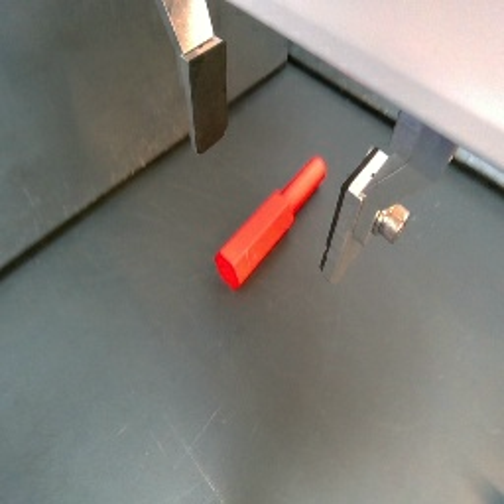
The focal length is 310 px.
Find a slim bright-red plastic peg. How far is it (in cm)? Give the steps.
Position in the image: (266, 227)
Edges: (222, 276), (323, 161)
Size in pixels = √((323 - 222)² + (276 - 161)²) = 153 px
Physical size ≈ 10.3 cm
Depth = focal length × physical size / size in pixels = 310 × 10.3 / 153 = 20.9 cm
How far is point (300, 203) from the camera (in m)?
0.219
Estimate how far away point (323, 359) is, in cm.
17.6
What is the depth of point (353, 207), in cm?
10.5
